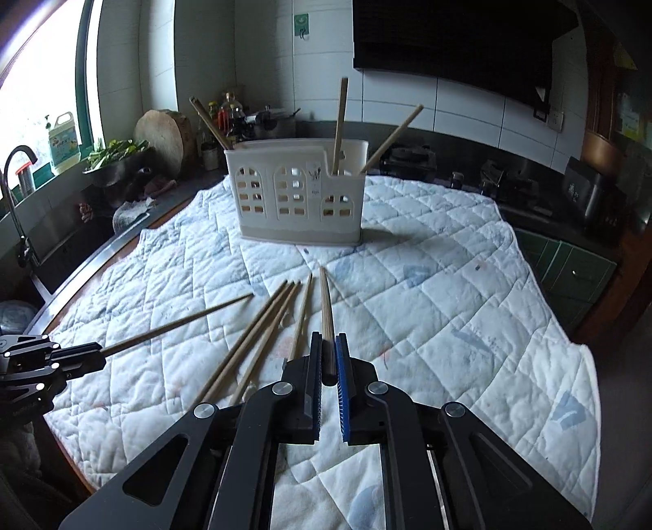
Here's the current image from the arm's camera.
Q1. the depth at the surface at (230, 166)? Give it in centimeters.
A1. 31 cm.

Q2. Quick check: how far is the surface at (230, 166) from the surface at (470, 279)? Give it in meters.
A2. 0.37 m.

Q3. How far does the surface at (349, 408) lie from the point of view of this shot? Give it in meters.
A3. 0.07 m.

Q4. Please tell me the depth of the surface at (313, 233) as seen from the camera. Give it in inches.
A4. 14 in.

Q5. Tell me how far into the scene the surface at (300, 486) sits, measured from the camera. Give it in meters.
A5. 0.13 m.

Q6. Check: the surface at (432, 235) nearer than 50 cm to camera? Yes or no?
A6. Yes.

